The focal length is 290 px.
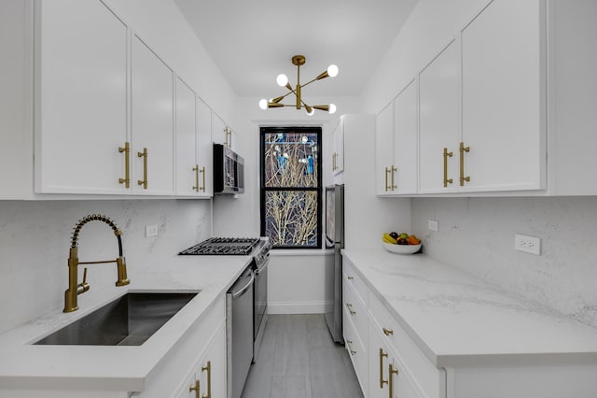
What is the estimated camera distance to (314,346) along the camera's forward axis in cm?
281

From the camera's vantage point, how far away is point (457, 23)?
4.86ft

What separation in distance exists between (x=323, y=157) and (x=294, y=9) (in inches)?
75.4

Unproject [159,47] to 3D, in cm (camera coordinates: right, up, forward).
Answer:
(-82, 89, 169)

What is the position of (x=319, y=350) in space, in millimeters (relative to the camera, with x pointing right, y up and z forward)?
(197, -1420, 2715)

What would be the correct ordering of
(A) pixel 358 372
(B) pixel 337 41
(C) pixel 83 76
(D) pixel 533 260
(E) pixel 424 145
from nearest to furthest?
1. (C) pixel 83 76
2. (D) pixel 533 260
3. (E) pixel 424 145
4. (A) pixel 358 372
5. (B) pixel 337 41

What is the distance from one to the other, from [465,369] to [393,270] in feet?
3.38

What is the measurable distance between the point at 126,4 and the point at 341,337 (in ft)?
9.66

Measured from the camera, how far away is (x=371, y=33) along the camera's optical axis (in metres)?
2.39

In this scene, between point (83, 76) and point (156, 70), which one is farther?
point (156, 70)

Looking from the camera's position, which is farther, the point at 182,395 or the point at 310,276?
the point at 310,276

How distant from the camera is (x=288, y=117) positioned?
373cm

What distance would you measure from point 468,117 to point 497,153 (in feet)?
0.86

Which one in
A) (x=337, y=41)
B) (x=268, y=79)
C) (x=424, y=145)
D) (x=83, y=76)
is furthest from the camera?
(x=268, y=79)

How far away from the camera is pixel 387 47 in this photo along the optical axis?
2600 mm

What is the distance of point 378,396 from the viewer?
1583 millimetres

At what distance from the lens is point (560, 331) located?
1.04 meters

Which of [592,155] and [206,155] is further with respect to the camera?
[206,155]

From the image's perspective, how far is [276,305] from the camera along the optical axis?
11.9 ft

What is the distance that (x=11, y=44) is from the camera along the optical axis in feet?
2.78

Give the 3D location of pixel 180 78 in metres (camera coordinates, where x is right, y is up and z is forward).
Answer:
(-0.78, 0.79, 1.91)

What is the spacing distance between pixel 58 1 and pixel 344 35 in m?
2.01

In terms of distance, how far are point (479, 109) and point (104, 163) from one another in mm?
1550
